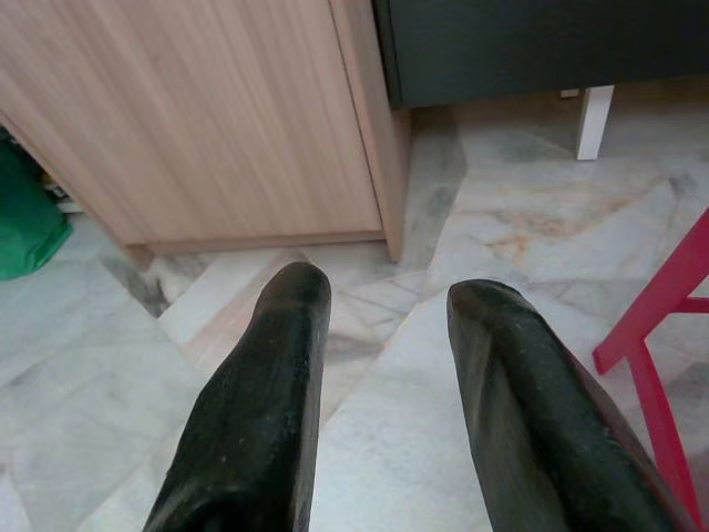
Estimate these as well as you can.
<question>Estimate the camera's range to pixel (238, 238). Tell me briefly.</question>
<answer>I'd estimate 85.5 cm.</answer>
<question>Estimate the camera's range to pixel (678, 202). Tell me briefly.</question>
<answer>I'd estimate 81.3 cm.</answer>
<question>Estimate the camera's range to pixel (122, 307). Tell me briefly.</question>
<answer>I'd estimate 92.0 cm.</answer>
<question>Estimate the camera's range to pixel (461, 338). Tell me briefly.</question>
<answer>I'd estimate 9.2 cm.</answer>
<question>Estimate the camera's range to pixel (17, 431). Tell me briefly.</question>
<answer>I'd estimate 79.5 cm.</answer>
<question>Estimate the camera's range to pixel (448, 479). Tell me briefly.</question>
<answer>I'd estimate 59.4 cm.</answer>
<question>In this picture, how far from the camera is pixel (140, 409)? Tell me briefly.</question>
<answer>The camera is 76.4 cm from pixel (140, 409).</answer>
<question>Using depth, how far is pixel (448, 479) from pixel (238, 238)? Tell me briefly.</question>
<answer>Just about 54.5 cm.</answer>
